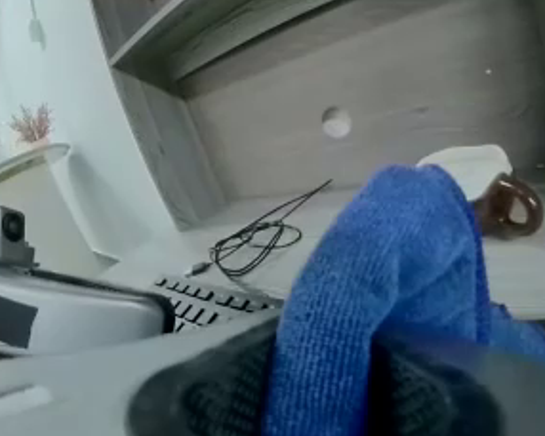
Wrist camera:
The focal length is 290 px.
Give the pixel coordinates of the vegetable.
I can't find the vegetable in this picture.

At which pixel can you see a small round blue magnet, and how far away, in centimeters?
I can't see the small round blue magnet here.

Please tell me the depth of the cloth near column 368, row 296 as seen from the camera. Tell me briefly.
Roughly 8.0 centimeters from the viewpoint.

